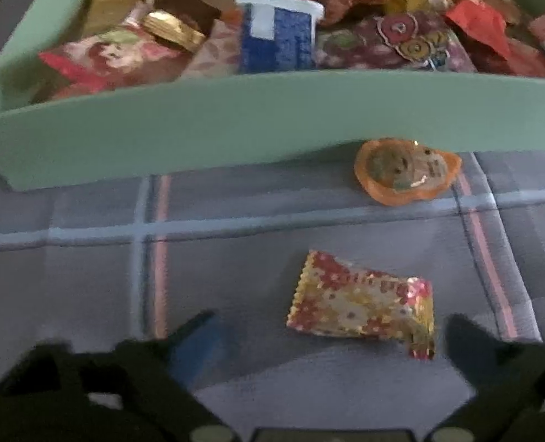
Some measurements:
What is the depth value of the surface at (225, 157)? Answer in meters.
The camera is 0.198 m from the surface at (225, 157).
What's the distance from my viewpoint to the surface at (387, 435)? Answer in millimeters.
Depth: 59 mm.
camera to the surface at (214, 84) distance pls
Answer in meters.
Somewhere near 0.157 m.
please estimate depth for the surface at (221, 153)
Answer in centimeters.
The surface at (221, 153) sits about 19.6 cm away.
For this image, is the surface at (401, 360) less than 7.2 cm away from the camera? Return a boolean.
False
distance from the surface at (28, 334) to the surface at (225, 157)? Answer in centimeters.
Estimated: 12.9 cm.
